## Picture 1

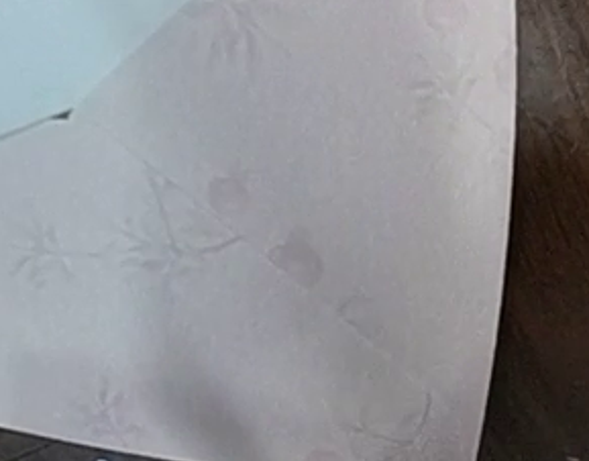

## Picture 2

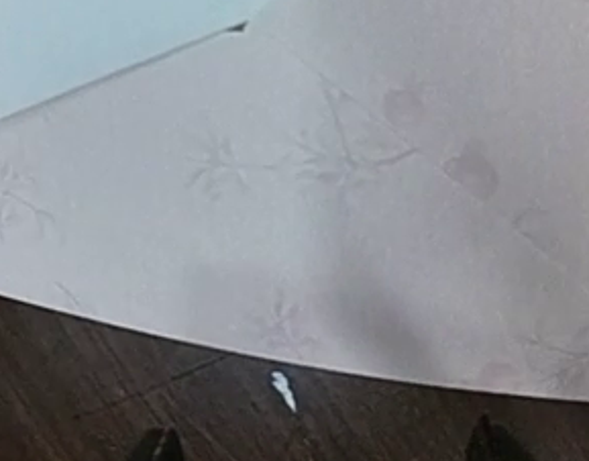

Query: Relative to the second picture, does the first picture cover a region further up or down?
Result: up
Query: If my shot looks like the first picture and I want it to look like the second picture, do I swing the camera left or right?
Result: left
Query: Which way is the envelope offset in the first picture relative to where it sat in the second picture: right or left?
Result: left
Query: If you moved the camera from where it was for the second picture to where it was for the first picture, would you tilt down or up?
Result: up
